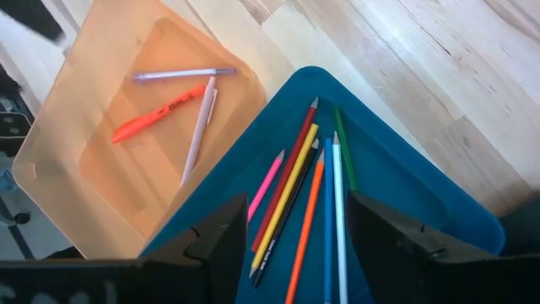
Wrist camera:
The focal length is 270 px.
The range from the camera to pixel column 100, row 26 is 34.4 cm.
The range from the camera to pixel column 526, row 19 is 22.3 cm.
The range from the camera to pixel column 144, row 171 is 33.3 cm.
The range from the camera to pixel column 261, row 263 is 28.6 cm.
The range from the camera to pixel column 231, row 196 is 30.0 cm.
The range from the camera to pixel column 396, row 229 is 7.1 cm.
